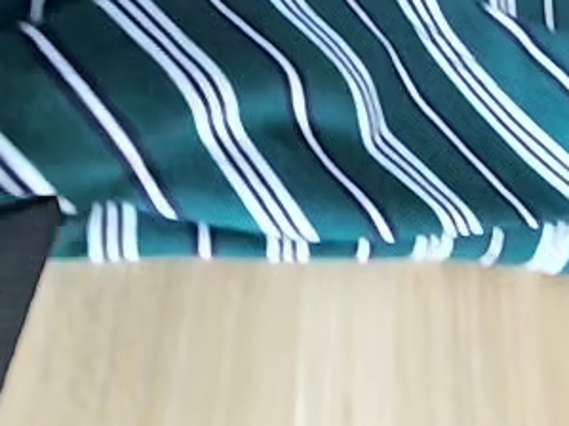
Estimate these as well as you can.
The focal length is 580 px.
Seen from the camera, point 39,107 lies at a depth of 117 mm.
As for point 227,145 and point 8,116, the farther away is point 227,145.
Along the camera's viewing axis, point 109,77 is 124 mm out.
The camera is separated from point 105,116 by 122 mm.
